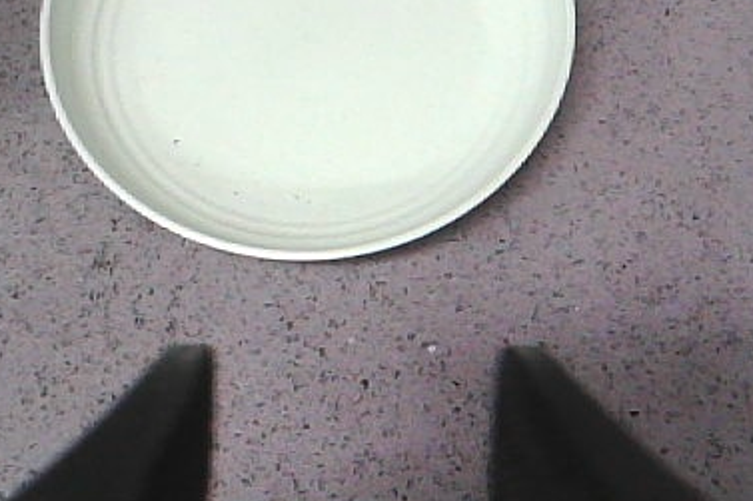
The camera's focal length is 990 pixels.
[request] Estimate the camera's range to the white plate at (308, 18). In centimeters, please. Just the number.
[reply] 38.9
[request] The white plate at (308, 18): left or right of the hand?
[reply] left
